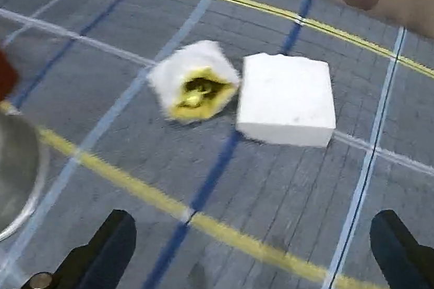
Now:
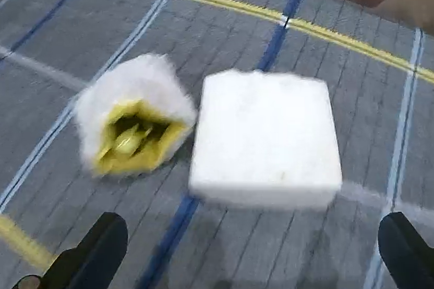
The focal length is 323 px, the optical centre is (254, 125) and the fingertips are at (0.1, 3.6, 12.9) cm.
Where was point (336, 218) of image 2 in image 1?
[333, 153]
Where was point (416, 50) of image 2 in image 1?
[398, 43]
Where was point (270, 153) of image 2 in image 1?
[289, 107]
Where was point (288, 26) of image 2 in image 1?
[302, 24]
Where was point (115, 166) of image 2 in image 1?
[182, 114]
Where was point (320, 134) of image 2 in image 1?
[322, 96]
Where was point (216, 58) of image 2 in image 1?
[249, 46]
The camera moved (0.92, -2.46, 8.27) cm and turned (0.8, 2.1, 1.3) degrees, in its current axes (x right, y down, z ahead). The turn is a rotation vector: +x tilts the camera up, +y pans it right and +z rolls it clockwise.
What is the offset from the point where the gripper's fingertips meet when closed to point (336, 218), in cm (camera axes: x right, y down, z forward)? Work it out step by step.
Match in image 1: (333, 153)
Lens distortion: small
Without the rotation = (333, 153) rotated by (-0.8, -2.1, -1.3) degrees = (321, 156)
Disparity in y = 156 - 218 = -62 px
Pixels from centre = 156 - 125 = 31 px
Depth = (focal length * move down - pixels from centre * move ahead) / disparity = (323 * (-2.46) - 31 * 8.27) / (-62) = (-794.58 - 256.37) / (-62) = -1050.95 / (-62) = 17.0 cm
Right of the camera: about 4.6 cm
Down from the camera: about 5.2 cm
From the fingertips = (right, down, depth) - fingertips = (4.6, 5.2, 17.0) - (0.1, 3.6, 12.9) = (4.5, 1.6, 4.1) cm
If I closed now, would that point be between the fingertips? no
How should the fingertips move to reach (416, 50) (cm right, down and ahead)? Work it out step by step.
Match in image 1: (398, 43)
Lens distortion: noticeable, but triangulation still works here
Without the rotation = (398, 43) rotated by (-0.8, -2.1, -1.3) degrees = (382, 46)
Disparity in x = 382 - 416 = -34 px
Pixels from centre = 382 - 254 = 128 px
Depth = (focal length * move right - pixels from centre * move ahead) / disparity = (323 * 0.92 - 128 * 8.27) / (-34) = (297.16 - 1058.56) / (-34) = -761.4 / (-34) = 22.4 cm
Right of the camera: about 12.7 cm
Down from the camera: about -5.9 cm
From the fingertips = (right, down, depth) - fingertips = (12.7, -5.9, 22.4) - (0.1, 3.6, 12.9) = (12.6, -9.5, 9.5) cm
If I closed now, would that point be between the fingertips? no
